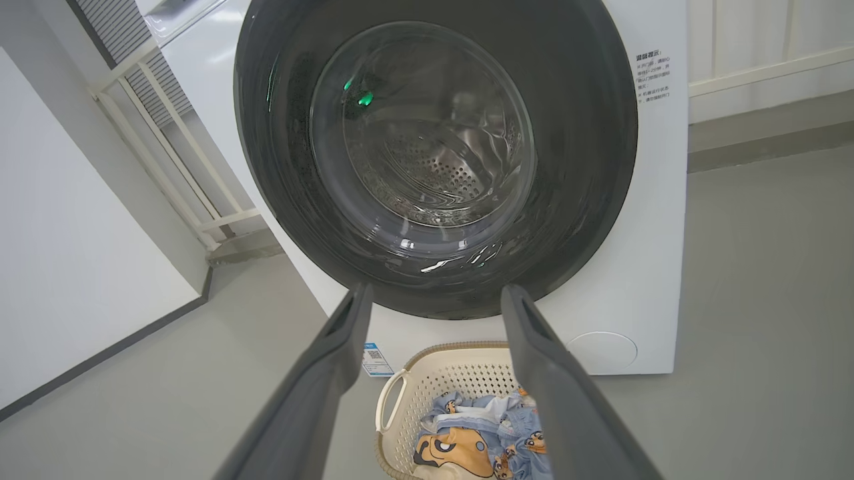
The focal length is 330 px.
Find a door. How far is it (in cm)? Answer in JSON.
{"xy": [586, 133], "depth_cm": 31.5}
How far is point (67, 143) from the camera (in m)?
1.09
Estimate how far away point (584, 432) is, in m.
0.06
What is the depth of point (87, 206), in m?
1.17
